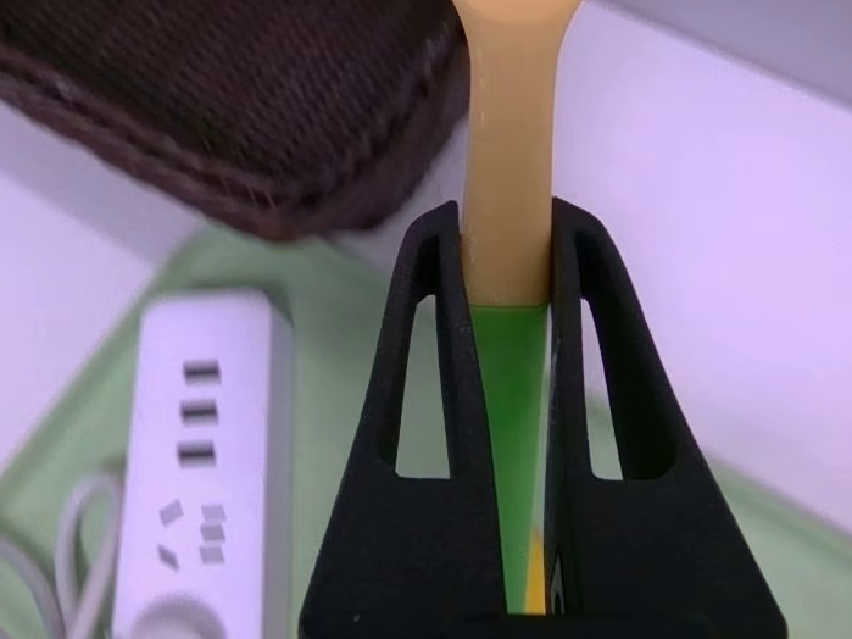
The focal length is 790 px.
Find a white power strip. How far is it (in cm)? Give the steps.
Position in the image: (201, 599)
Edge pixels: (125, 482), (287, 485)
Apparent span = sqrt((287 - 125)^2 + (485 - 482)^2) = 162 px
Real span ≈ 5.3 cm
Depth = focal length * real span / apparent span = 790 * 5.3 / 162 = 25.8 cm
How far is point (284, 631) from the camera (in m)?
0.257
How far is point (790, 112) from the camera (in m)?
0.329
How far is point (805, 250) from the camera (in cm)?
30.9
